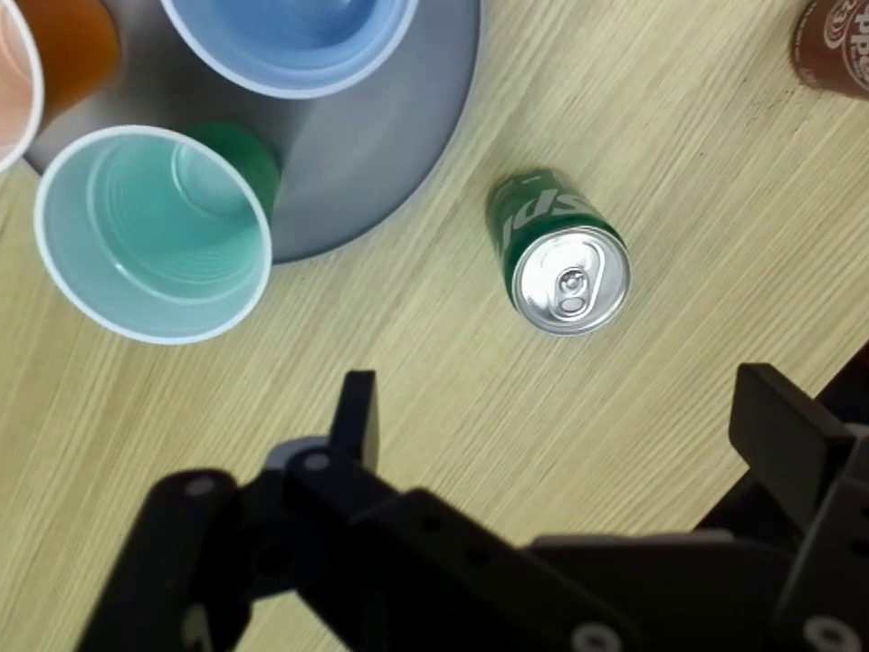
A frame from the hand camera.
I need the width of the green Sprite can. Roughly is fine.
2 inches.
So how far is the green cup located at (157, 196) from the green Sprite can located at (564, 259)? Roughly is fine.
8 inches.
